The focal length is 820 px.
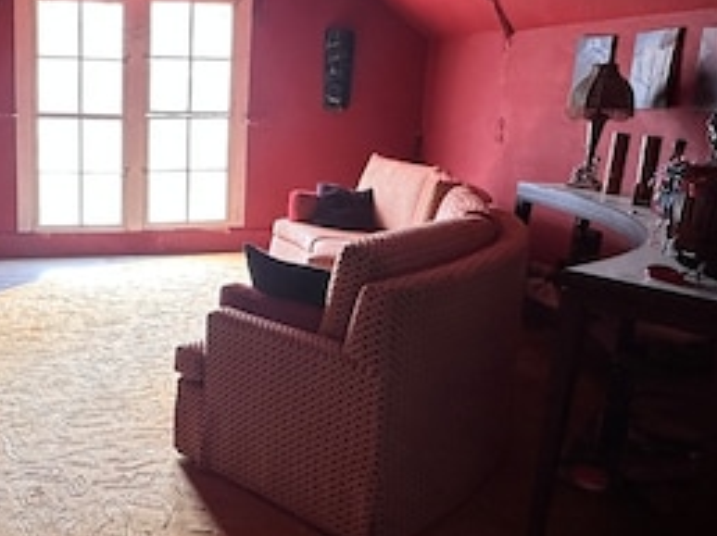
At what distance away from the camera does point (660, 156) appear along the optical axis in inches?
185

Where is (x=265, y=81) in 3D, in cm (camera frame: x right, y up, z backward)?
(-80, 151, -664)

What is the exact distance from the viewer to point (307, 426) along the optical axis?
8.73 ft

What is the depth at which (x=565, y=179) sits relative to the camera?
543 centimetres

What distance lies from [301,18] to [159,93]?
4.25ft

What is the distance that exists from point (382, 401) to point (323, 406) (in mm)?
213

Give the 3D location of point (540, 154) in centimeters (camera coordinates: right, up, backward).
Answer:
(111, 74, -569)

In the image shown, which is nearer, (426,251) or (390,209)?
(426,251)

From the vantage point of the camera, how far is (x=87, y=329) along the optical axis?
453 centimetres

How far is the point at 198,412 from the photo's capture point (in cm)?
300

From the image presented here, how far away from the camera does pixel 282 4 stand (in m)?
6.56

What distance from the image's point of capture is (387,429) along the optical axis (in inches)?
99.2

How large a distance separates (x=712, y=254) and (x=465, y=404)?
86 centimetres

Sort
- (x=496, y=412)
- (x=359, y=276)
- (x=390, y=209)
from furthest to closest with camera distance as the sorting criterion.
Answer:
(x=390, y=209), (x=496, y=412), (x=359, y=276)

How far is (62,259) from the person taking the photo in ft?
20.2

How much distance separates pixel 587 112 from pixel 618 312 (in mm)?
2367

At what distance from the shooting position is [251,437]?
9.32 feet

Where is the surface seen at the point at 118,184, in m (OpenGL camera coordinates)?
(-2.00, 0.69, -6.48)

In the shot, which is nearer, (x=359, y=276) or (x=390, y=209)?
(x=359, y=276)

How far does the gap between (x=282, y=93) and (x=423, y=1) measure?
1.27 metres

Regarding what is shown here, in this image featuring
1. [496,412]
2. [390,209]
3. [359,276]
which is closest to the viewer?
[359,276]

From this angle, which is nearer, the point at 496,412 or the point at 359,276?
the point at 359,276

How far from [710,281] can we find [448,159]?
444 centimetres
